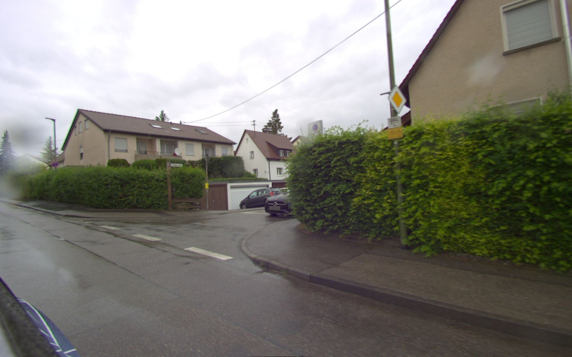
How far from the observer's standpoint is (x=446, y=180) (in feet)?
16.8

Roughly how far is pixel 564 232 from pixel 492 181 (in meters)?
1.09

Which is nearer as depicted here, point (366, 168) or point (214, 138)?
point (366, 168)

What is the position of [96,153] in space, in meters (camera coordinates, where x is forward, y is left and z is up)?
(28.58, 17.83, 2.30)

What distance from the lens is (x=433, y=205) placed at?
5.34m

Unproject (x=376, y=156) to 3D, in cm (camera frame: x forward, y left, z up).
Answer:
(619, -197, 43)

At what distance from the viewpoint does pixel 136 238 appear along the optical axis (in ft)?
52.0

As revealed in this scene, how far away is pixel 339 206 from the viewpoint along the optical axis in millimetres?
6743

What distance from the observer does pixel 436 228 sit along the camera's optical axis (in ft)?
17.4

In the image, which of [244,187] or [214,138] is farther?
[214,138]

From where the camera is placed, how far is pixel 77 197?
1872 cm

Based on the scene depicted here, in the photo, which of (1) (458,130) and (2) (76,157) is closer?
(1) (458,130)

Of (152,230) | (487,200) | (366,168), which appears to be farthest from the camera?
(152,230)

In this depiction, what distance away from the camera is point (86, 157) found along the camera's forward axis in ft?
99.4

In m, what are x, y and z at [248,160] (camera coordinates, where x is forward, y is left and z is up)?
(46.22, 5.10, 2.60)

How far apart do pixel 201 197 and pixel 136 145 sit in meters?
17.2

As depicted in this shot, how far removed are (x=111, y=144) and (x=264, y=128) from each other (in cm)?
4703

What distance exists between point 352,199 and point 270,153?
39656 mm

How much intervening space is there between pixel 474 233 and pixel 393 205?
1443mm

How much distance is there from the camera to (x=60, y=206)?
67.3 ft

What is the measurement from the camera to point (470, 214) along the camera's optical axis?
4.93 metres

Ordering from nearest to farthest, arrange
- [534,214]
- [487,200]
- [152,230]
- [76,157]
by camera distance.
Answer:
[534,214]
[487,200]
[152,230]
[76,157]

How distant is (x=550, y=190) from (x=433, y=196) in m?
1.56
